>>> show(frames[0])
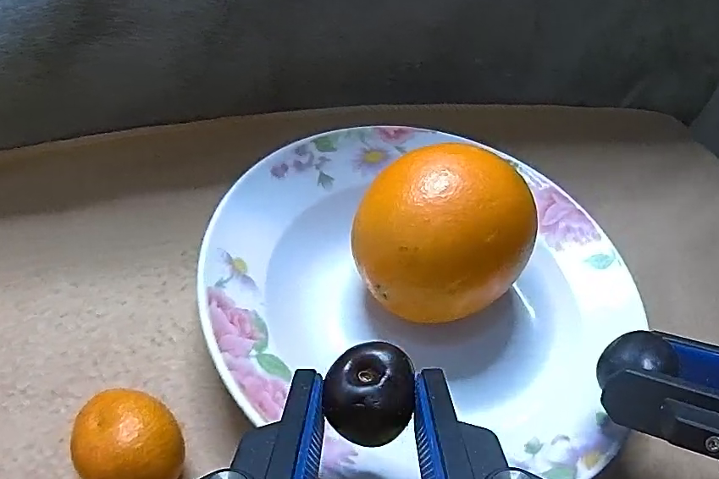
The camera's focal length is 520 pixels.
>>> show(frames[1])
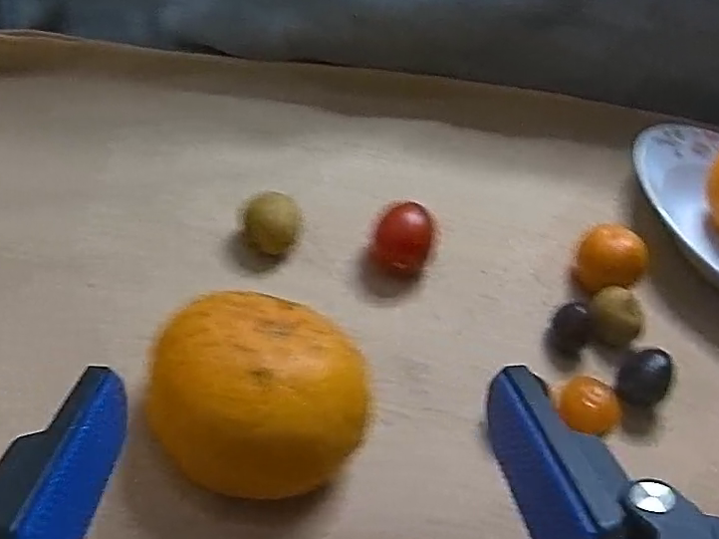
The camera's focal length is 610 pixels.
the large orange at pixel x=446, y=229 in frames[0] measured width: 69 millimeters.
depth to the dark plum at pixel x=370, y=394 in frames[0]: 111 millimeters.
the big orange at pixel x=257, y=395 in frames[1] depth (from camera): 164 millimeters.
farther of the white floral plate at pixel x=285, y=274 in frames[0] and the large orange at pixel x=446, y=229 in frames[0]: The white floral plate.
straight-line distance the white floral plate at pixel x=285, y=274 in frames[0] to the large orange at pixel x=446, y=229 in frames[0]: 67 millimeters.
